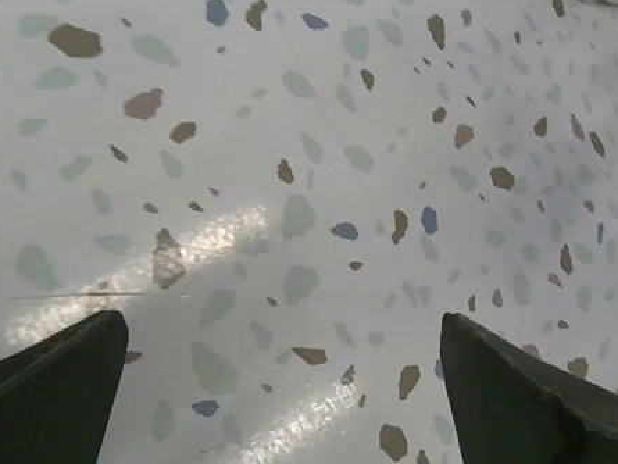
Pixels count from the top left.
What distance is point <360, 407> from the camera at? Report lengths in mm. No need to be exact. Leave out the unit.
257
how far apart point <286, 314> and point <182, 95>
Report lengths in mm. No need to be exact. Leave out the unit.
112
I'm wondering how far point <28, 78> is from point <574, 172>. Report lengths in mm. No need to be exact. Leave out the unit.
341
